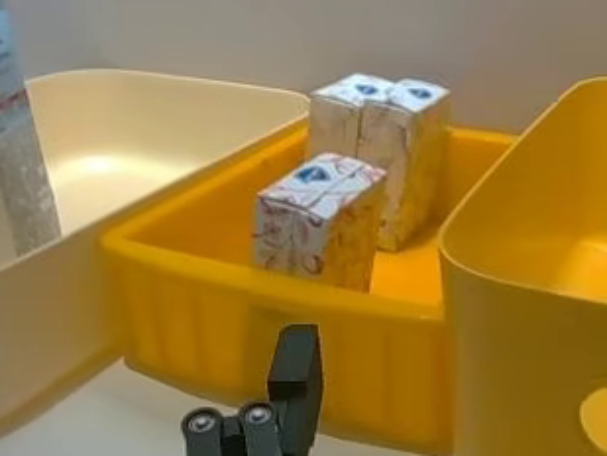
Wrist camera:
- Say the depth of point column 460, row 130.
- Approx. 0.521 m.
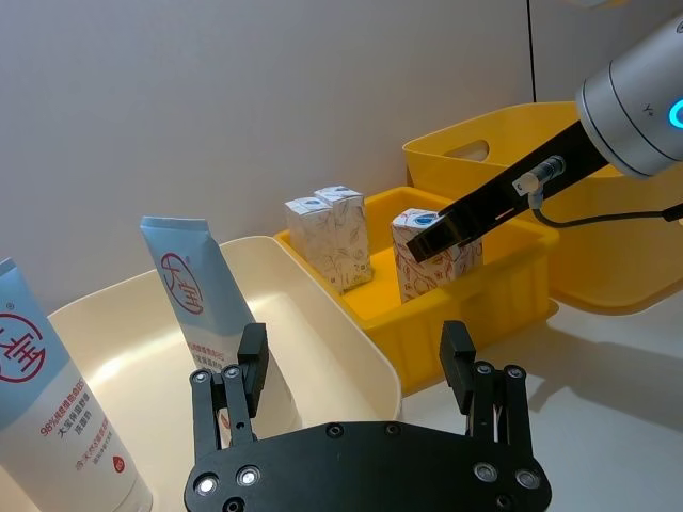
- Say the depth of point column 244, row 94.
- Approx. 0.434 m.
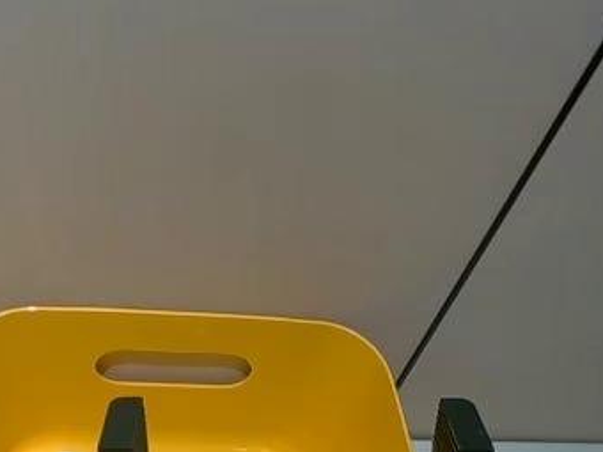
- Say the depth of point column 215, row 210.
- Approx. 0.286 m.
